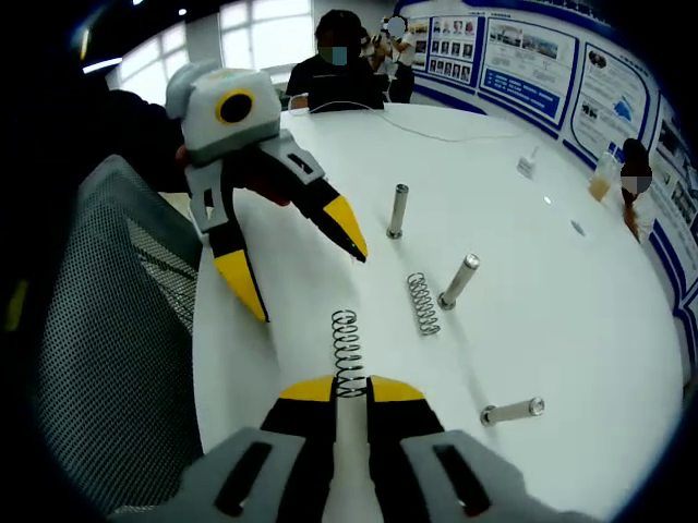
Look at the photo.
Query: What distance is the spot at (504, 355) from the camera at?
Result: 15.5 centimeters
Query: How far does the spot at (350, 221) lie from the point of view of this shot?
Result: 16.1 centimeters
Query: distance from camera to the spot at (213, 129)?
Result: 11.2 centimeters
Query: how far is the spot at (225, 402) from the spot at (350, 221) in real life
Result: 16.6 centimeters
